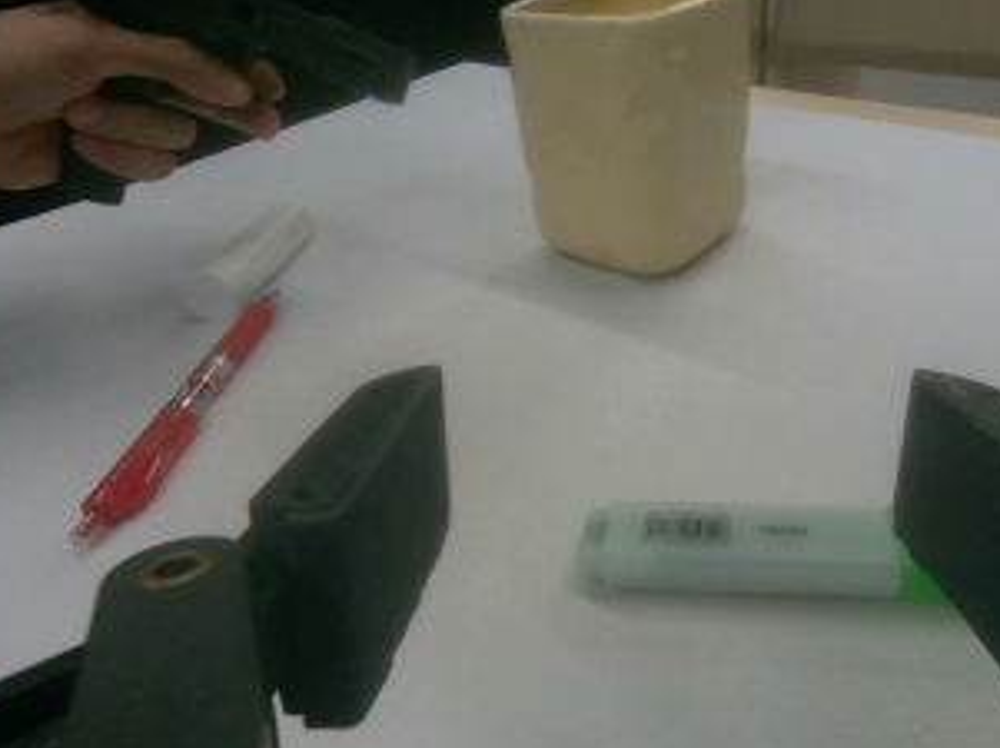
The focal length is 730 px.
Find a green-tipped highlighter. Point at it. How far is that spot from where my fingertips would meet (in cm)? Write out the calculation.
Where the fingertips would meet: at (663, 407), depth ≈ 11.2 cm
Green-tipped highlighter: at (752, 550), depth ≈ 18.5 cm
Forward = object depth - fingertip depth = 18.5 - 11.2 = 7.3 cm
Right of the fingertips ≈ 2.8 cm
Down from the fingertips ≈ 4.1 cm
Distance = √(forward² + right² + down²) = √(7.3² + 2.8² + 4.1²) = 8.8 cm
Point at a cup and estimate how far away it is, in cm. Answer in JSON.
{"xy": [636, 118], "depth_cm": 26.9}
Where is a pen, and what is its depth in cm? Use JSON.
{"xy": [177, 423], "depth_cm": 26.1}
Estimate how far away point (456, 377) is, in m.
0.284
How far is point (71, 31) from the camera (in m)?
0.267
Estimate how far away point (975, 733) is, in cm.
15.9
